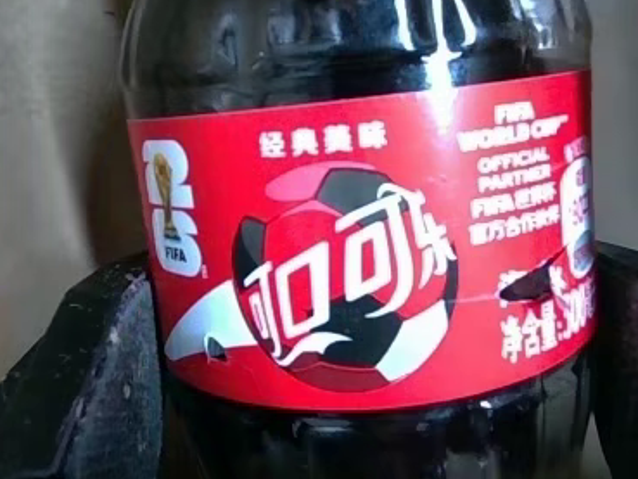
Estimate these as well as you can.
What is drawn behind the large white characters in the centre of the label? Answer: A soccer ball with red, black and white panels is drawn there.
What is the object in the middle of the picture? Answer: A bottle of cola
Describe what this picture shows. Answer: A close-up of a dark cola bottle with a red Chinese Coca-Cola label, positioned between two black gripper fingers.
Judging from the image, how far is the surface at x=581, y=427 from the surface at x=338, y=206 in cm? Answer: 4.4
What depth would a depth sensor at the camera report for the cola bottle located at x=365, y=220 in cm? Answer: 6.9
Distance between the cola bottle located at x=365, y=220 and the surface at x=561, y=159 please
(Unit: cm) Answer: 2.4
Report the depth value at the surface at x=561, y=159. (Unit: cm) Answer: 7.5
